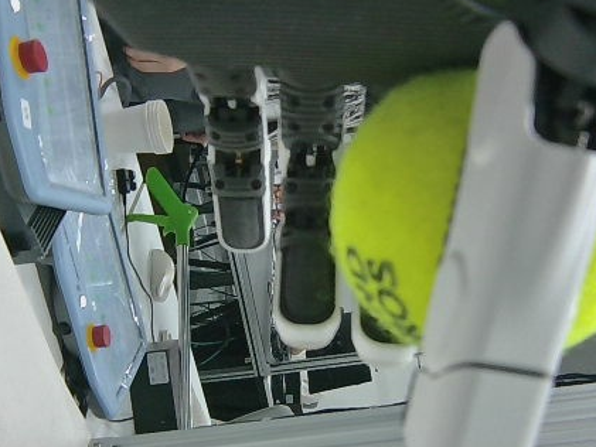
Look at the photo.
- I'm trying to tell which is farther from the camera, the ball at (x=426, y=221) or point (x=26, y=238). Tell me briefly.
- I'd go with point (x=26, y=238).
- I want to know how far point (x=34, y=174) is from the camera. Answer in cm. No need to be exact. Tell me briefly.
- Its depth is about 58 centimetres.
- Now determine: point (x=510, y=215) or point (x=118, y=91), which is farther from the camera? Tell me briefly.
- That would be point (x=118, y=91).
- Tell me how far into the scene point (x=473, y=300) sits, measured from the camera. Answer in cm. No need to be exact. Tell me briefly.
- The depth is 8 centimetres.
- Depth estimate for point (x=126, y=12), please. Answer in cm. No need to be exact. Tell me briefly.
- I'd say 9 centimetres.
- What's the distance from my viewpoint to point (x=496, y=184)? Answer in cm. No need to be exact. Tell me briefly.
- Looks like 8 centimetres.
